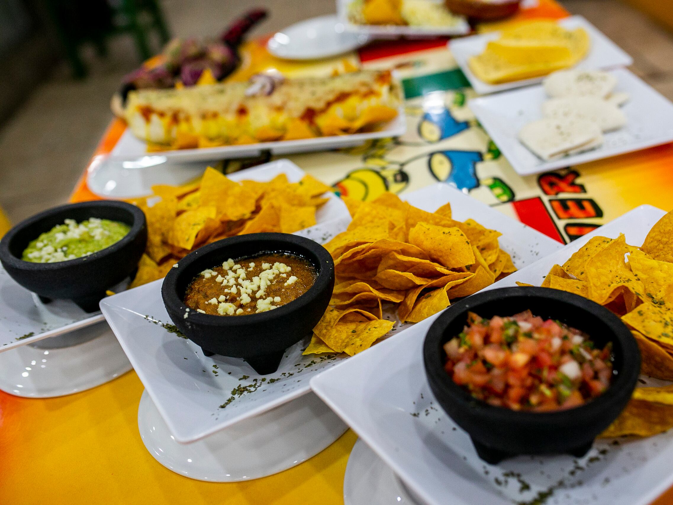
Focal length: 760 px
larger camera distance the white square plate at (195, 373) or the plate of white cheese at (580, 118) ... plate of white cheese
the pile of tortilla chips at (402, 270) camera distance (mm) ... 556
measured distance the pile of tortilla chips at (402, 270) to the plate of white cheese at (580, 118) (mm) ... 345
